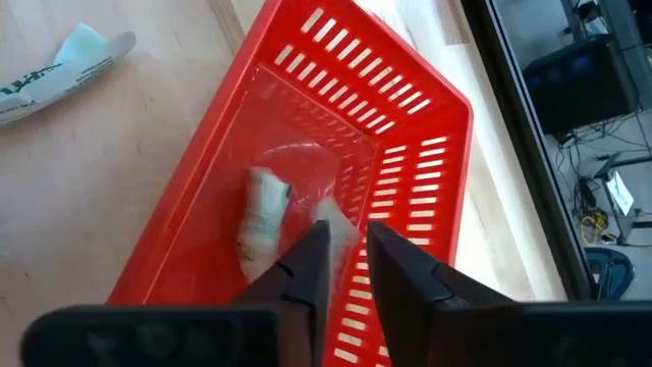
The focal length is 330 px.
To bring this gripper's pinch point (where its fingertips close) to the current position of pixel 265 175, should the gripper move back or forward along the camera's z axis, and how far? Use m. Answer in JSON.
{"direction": "forward", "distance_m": 0.040}

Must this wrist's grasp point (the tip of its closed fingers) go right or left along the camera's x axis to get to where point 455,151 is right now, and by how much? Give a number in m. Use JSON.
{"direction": "right", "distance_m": 0.054}

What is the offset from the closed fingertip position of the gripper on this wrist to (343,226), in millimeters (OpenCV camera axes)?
(-1, 3, 52)

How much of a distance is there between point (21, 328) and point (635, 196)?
11.949 ft

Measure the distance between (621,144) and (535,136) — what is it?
3.207 metres

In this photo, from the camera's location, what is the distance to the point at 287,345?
0.037 metres

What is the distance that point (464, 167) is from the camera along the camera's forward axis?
0.157 meters

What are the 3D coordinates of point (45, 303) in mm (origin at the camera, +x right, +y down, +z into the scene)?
(-92, 40, 109)

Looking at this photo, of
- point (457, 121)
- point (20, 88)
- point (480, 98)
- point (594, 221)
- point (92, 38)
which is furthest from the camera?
point (594, 221)

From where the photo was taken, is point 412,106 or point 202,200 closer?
point 202,200

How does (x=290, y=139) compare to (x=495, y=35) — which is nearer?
(x=290, y=139)

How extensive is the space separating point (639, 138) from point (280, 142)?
375.6 cm

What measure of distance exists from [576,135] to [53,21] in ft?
9.742

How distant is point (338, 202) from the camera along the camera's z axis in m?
0.181

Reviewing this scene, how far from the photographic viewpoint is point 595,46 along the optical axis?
1918 millimetres

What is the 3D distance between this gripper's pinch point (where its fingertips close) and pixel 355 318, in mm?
67

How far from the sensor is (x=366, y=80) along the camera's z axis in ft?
0.547

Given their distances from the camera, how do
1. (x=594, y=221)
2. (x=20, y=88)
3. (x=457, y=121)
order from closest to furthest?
(x=20, y=88), (x=457, y=121), (x=594, y=221)

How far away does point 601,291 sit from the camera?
0.301m

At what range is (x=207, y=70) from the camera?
156mm

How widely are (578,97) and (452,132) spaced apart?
8.028ft

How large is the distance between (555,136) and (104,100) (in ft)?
9.130

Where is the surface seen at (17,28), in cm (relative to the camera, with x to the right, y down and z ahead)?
(-11.0, -5.5, 11.9)

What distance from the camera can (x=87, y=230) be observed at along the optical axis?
11.9 cm

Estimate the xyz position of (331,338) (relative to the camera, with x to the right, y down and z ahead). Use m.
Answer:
(0.004, 0.075, 0.158)

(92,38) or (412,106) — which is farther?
(412,106)

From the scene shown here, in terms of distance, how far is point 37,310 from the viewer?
4.24 inches
